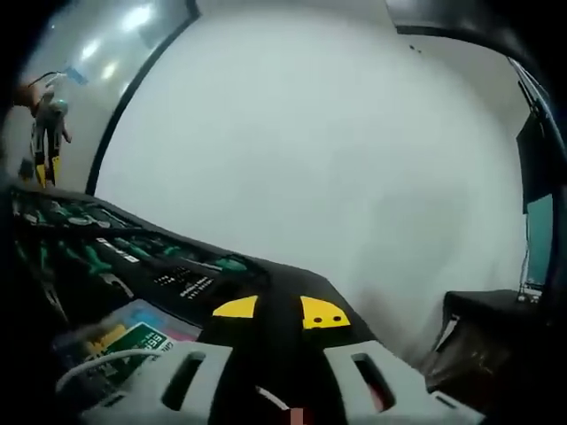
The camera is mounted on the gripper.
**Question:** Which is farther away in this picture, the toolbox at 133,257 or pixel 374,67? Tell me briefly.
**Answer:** Pixel 374,67, by depth.

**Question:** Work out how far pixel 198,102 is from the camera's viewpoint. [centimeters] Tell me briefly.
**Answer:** 66.7 centimetres.

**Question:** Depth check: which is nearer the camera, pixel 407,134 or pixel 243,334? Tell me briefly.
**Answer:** Pixel 243,334 is closest.

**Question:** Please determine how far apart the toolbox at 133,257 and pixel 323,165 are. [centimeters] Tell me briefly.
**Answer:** Somewhere around 60.9 centimetres.

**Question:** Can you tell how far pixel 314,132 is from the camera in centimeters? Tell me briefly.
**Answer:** 64.2 centimetres, roughly.

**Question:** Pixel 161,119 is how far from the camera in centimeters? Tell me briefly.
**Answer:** 66.9 centimetres.

